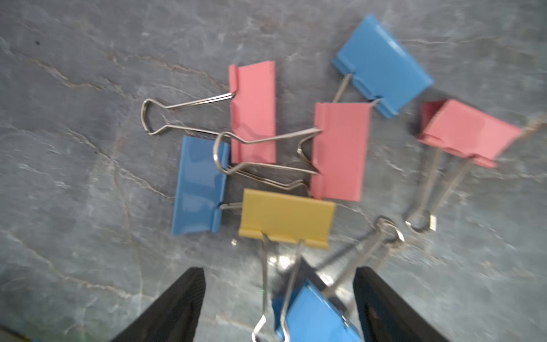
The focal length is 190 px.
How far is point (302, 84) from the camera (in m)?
0.122
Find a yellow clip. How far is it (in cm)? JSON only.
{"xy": [293, 219], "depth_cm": 10.8}
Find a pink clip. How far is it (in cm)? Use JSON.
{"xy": [458, 128], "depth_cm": 11.7}
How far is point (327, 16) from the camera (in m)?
0.119
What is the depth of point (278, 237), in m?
0.110
